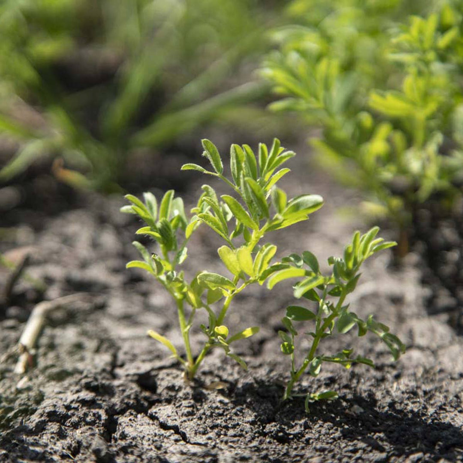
Question: If I'm looking through this camera, how far away is the green plant stalk near <313, 346>? Reply in plain English.
Answer: About 0.343 m.

Question: depth from camera for the pale dried stick
Reply in plain English.
Answer: About 0.407 m from the camera.

Question: Could you check if the spot at pixel <125, 283> is closer to the camera than 0.2 m?
Answer: no

Question: Depth to the spot at pixel <14, 232>, please. Reply in plain English.
Answer: Looks like 0.489 m.

Question: Find the distance between the pale dried stick near <37, 328> and the green plant stalk near <313, 346>. Reply in plain English.
Answer: Approximately 0.141 m.

Question: How far back from the lens is the spot at pixel <460, 388>? Reply in plain English.
Answer: 0.368 m from the camera.

